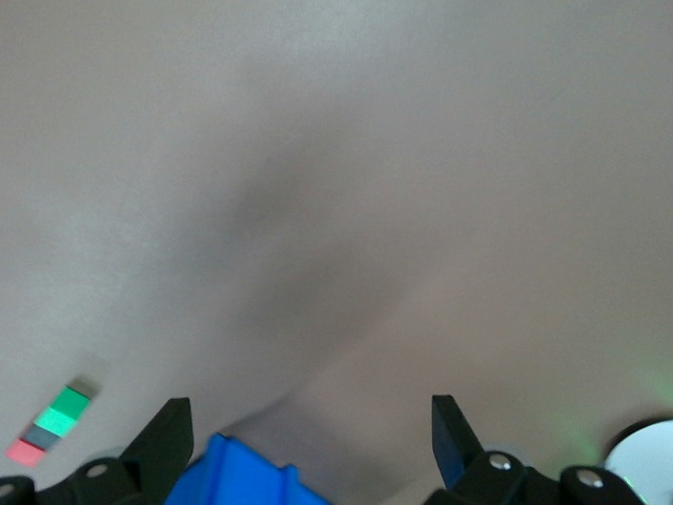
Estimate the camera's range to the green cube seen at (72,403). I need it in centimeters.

49.9 cm

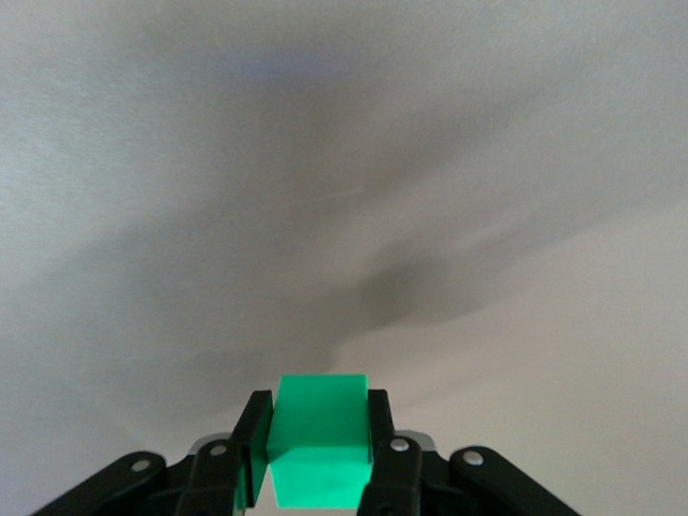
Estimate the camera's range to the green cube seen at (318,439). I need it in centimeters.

14.0 cm

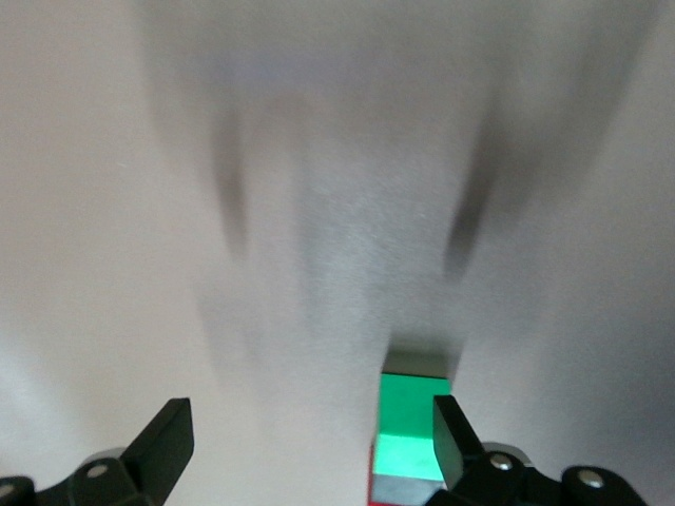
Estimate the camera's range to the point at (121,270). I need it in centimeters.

18.8 cm

